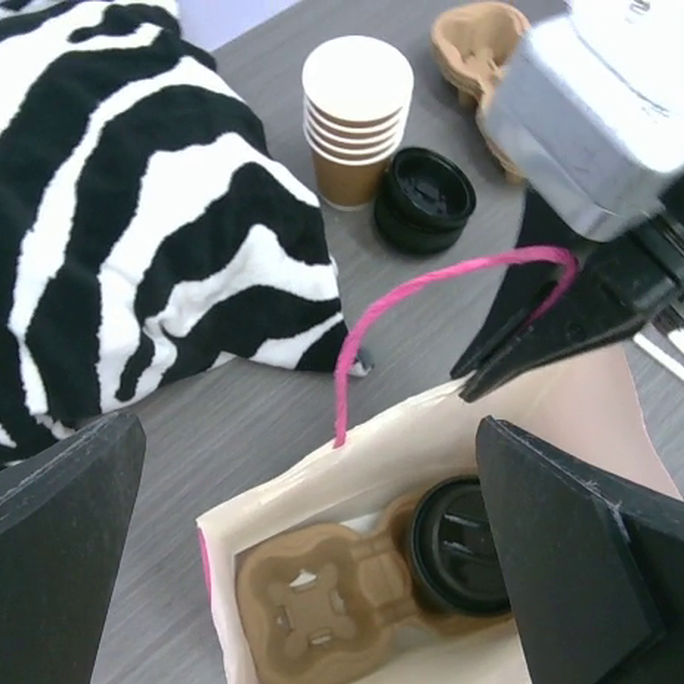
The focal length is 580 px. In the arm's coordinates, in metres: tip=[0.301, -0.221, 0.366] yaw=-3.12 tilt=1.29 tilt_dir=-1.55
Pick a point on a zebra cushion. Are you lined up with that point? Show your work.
Zebra cushion: pixel (79, 229)
Spot straight below the gripper: (311, 547)
Error right in the picture ≈ -0.159 m
Error up in the picture ≈ 0.196 m
Picture right, in the arm's axes = (cos(yaw), sin(yaw)) = (cos(-3.12), sin(-3.12)) = (-1.000, -0.022)
Picture up, in the arm's axes = (-sin(yaw), cos(yaw)) = (0.022, -1.000)
Move = error right × picture right + error up × picture up = -0.159 × (-1.000, -0.022) + 0.196 × (0.022, -1.000) = (0.163, -0.193) m
Goal = tip + move = (0.301, -0.221) + (0.163, -0.193) = (0.464, -0.414) m
Length of the move = √(0.163² + (-0.193)²) = 0.253 m
Lined up (within 0.02 m)? 0.253 ≥ 0.02, so no
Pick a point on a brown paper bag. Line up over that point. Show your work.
Brown paper bag: pixel (578, 402)
Spot straight below the gripper: (311, 547)
Error right in the picture ≈ 0.127 m
Error up in the picture ≈ 0.046 m
Picture right, in the arm's axes = (cos(yaw), sin(yaw)) = (cos(-3.12), sin(-3.12)) = (-1.000, -0.022)
Picture up, in the arm's axes = (-sin(yaw), cos(yaw)) = (0.022, -1.000)
Move = error right × picture right + error up × picture up = 0.127 × (-1.000, -0.022) + 0.046 × (0.022, -1.000) = (-0.126, -0.049) m
Goal = tip + move = (0.301, -0.221) + (-0.126, -0.049) = (0.175, -0.270) m
Length of the move = √((-0.126)² + (-0.049)²) = 0.135 m
Lined up before moving (within 0.02 m)? 0.135 ≥ 0.02, so no
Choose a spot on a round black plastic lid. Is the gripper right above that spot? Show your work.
Round black plastic lid: pixel (457, 568)
Spot straight below the gripper: (311, 547)
Error right in the picture ≈ 0.090 m
Error up in the picture ≈ -0.020 m
Picture right, in the arm's axes = (cos(yaw), sin(yaw)) = (cos(-3.12), sin(-3.12)) = (-1.000, -0.022)
Picture up, in the arm's axes = (-sin(yaw), cos(yaw)) = (0.022, -1.000)
Move = error right × picture right + error up × picture up = 0.090 × (-1.000, -0.022) + (-0.020) × (0.022, -1.000) = (-0.090, 0.018) m
Goal = tip + move = (0.301, -0.221) + (-0.090, 0.018) = (0.211, -0.203) m
Length of the move = √((-0.090)² + 0.018²) = 0.092 m
Lined up (within 0.02 m)? 0.092 ≥ 0.02, so no
